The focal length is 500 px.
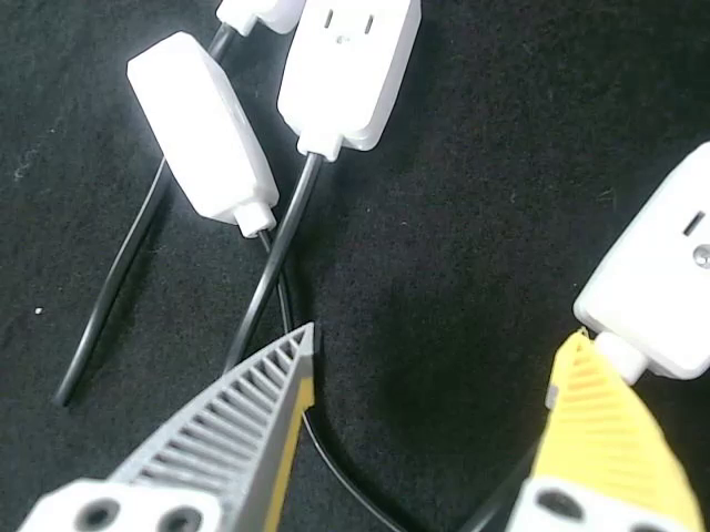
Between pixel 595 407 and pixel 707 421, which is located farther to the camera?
pixel 707 421

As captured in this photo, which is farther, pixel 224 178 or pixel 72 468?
pixel 72 468

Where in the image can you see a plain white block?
[205,126]

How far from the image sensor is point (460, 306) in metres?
0.14

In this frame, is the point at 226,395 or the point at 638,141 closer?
the point at 226,395

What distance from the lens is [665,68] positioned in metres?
0.14

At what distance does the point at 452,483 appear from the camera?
13.5 centimetres

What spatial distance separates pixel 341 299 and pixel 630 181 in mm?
86

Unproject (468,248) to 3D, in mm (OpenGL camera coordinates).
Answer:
(36, 3, -144)

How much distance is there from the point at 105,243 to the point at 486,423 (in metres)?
0.13

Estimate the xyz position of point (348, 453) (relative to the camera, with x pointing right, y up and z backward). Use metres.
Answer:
(0.002, -0.055, -0.142)

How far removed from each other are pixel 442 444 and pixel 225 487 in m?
0.08

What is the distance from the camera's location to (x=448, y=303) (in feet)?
0.47

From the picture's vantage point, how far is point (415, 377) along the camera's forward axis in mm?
141

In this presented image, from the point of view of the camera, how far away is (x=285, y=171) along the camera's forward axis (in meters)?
0.16

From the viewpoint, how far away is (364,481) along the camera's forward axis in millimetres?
140

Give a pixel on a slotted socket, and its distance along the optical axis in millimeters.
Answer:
(350, 67), 139 millimeters

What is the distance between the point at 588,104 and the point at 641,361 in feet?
0.24

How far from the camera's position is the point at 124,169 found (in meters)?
0.17
